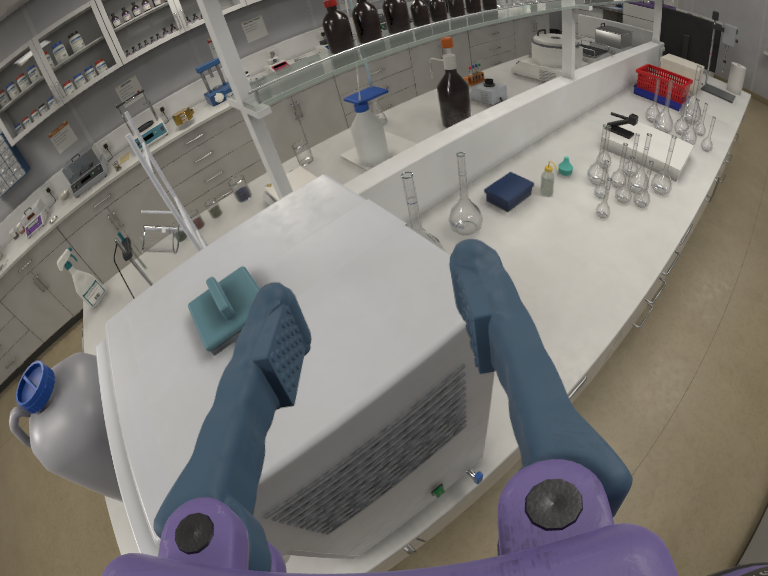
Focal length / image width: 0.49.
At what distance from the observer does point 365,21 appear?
2.533 ft

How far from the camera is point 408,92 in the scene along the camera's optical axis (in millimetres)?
3397

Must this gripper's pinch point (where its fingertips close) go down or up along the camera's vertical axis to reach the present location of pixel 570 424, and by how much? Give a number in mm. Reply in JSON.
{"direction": "down", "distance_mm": 22}

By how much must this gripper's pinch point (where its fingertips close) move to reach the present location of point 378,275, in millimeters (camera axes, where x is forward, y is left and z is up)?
(200, 2, 15)

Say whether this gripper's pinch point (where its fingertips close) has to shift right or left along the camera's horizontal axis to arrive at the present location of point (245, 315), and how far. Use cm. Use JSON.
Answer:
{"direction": "left", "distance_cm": 11.8}

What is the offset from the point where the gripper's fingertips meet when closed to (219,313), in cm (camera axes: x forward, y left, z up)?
(18.7, 14.7, -1.9)

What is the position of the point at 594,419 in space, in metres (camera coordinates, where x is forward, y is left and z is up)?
(1.382, -0.902, -0.563)

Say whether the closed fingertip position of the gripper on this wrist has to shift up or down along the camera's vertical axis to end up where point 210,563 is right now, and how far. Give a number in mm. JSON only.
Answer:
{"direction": "down", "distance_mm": 45}

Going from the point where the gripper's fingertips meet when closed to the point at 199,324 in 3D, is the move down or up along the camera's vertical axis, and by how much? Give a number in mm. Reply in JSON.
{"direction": "down", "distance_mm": 30}

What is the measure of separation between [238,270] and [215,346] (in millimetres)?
86

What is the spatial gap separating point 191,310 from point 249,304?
0.068 metres

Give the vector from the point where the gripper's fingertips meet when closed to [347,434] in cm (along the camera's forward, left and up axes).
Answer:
(13.1, 2.4, -10.5)

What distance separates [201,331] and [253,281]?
68mm

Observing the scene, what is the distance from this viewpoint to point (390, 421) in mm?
299

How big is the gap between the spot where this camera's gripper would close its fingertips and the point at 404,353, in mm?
150

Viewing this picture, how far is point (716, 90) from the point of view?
61.65 inches

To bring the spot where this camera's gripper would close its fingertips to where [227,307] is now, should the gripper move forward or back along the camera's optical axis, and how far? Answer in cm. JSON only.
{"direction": "forward", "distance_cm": 16.9}

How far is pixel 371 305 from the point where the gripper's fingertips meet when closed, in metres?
0.179

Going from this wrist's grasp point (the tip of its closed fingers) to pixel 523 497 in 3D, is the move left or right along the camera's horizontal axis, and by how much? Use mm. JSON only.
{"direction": "right", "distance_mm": 25}

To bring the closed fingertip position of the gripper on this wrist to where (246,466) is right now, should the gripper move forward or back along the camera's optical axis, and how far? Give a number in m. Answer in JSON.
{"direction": "back", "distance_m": 0.054}
